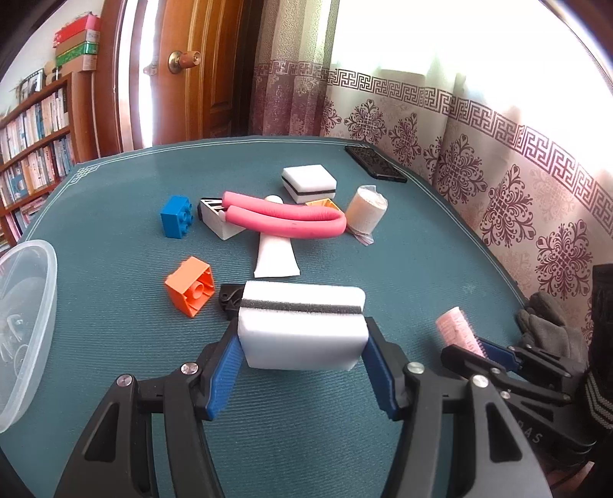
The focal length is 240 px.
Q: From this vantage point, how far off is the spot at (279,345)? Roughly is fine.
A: 4 in.
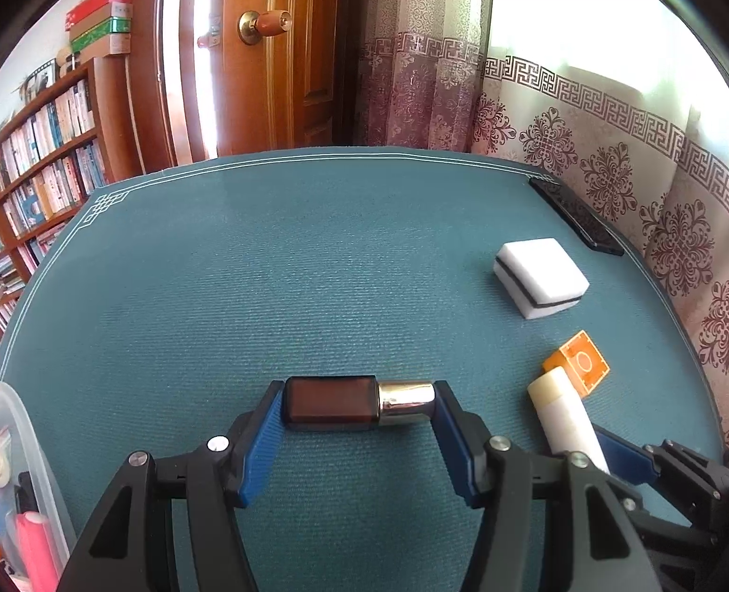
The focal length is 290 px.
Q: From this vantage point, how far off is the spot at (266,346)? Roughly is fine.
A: 6 in.
